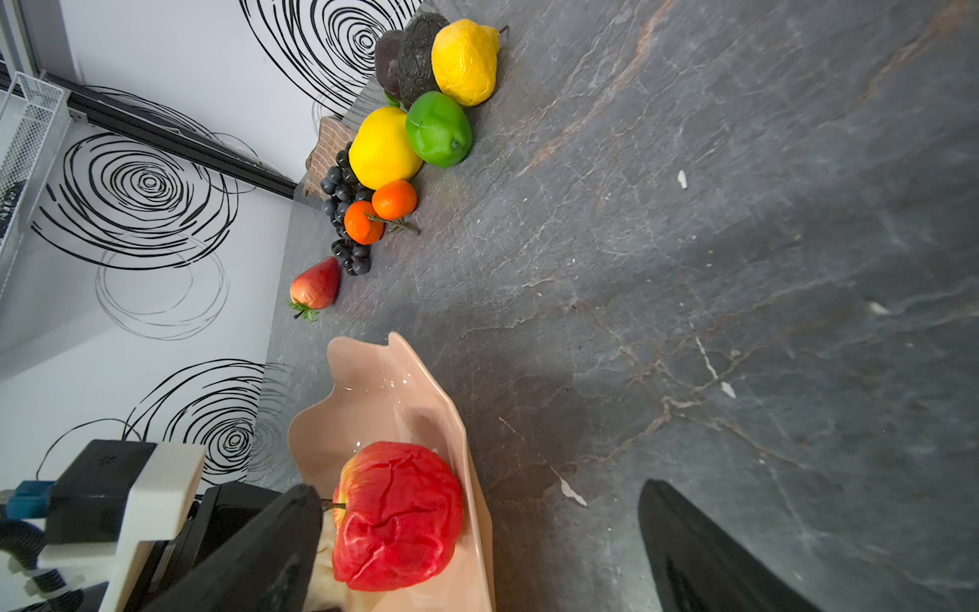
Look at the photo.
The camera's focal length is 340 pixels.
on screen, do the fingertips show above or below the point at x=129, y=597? In the photo, the fingertips are above the point at x=129, y=597.
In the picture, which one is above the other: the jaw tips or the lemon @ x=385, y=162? In the picture, the lemon @ x=385, y=162 is above the jaw tips.
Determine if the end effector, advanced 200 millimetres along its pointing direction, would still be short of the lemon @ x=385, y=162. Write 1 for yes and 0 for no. 1
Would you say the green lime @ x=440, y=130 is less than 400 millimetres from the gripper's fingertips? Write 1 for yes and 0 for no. 1
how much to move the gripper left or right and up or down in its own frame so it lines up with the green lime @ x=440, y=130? The gripper should go 26 millimetres left and 80 millimetres up.
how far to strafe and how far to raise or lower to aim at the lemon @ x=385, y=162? About 85 millimetres left and 53 millimetres up.
